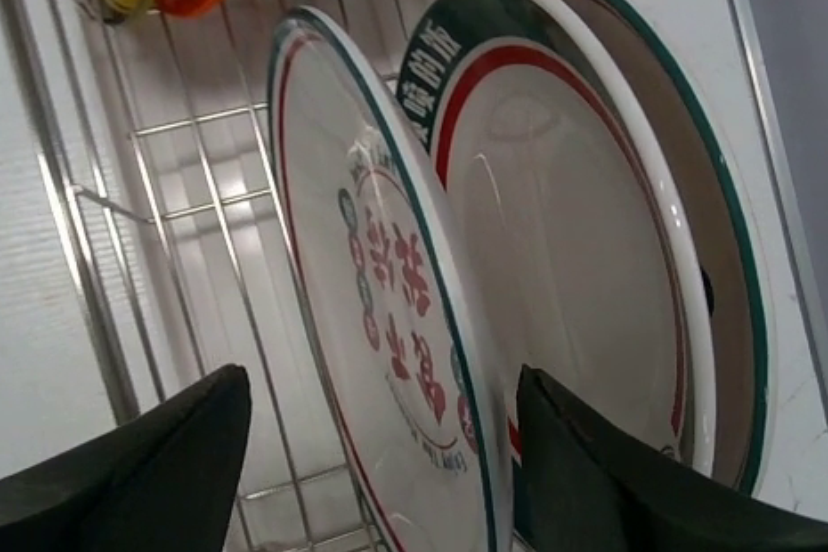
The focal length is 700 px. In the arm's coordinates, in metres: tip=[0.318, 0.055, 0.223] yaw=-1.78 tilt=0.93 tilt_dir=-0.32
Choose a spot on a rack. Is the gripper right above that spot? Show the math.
Rack: at (145, 109)
Where the gripper would land: (338, 355)
Offset right in the picture: about -0.096 m
Offset up in the picture: about 0.120 m
Picture right, in the arm's axes = (cos(yaw), sin(yaw)) = (cos(-1.78), sin(-1.78)) = (-0.208, -0.978)
Picture up, in the arm's axes = (-sin(yaw), cos(yaw)) = (0.978, -0.208)
Move = offset right * picture right + offset up * picture up = -0.096 * (-0.208, -0.978) + 0.120 * (0.978, -0.208) = (0.137, 0.069) m
New position = tip + move = (0.318, 0.055) + (0.137, 0.069) = (0.455, 0.124) m
Distance to move = sqrt(0.137^2 + 0.069^2) = 0.153 m
Lined up (within 0.02 m)? 0.153 >= 0.02, so no
